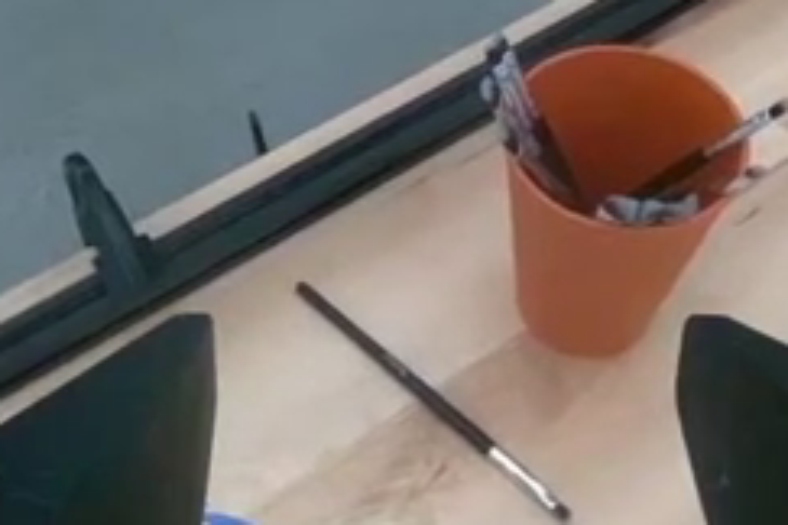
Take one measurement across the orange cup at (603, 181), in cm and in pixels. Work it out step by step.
Actual span ≈ 11.7 cm
Edges: (527, 326), (669, 60)
Span in pixels = sqrt((669 - 527)^2 + (326 - 60)^2) = 302 px
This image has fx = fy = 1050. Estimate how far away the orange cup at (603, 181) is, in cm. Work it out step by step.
Distance = focal length * actual span / span in pixels = 1050 * 11.7 / 302 = 40.7 cm
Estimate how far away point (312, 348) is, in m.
0.43
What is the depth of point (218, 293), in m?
0.44
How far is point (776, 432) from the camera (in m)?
0.09
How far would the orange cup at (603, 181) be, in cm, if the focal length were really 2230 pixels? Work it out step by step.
Distance = focal length * actual span / span in pixels = 2230 * 11.7 / 302 = 86.4 cm
